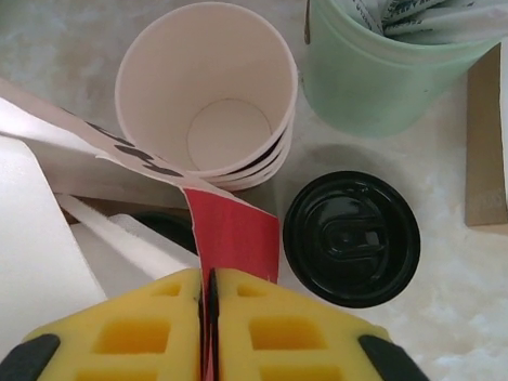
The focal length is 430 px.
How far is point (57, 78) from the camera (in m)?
0.398
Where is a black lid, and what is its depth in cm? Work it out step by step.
Pixel: (351, 238)
Edge pixels: (290, 205), (413, 273)
Size in the image = sqrt((413 - 290)^2 + (273 - 205)^2) = 141 px
Physical size ≈ 9.1 cm
Depth = focal length * physical size / size in the image = 430 * 9.1 / 141 = 27.8 cm
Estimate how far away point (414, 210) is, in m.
0.316
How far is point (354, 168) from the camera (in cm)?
33.1
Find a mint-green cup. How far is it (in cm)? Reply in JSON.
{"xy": [372, 82], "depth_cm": 23.6}
